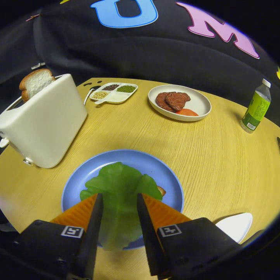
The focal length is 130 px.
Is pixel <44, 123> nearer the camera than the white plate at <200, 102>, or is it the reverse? Pixel <44, 123> is the nearer one.
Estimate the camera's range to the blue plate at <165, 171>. It's 21.5 cm away.
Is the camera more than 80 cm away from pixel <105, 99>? no
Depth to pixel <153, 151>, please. The camera is 26.8 cm from pixel <153, 151>.
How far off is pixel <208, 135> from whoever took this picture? Estimated at 29.6 cm.
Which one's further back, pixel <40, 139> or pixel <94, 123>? Probably pixel <94, 123>.
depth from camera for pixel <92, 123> It's 33.7 cm away.
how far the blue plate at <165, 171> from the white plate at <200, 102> roughly 31.5 cm
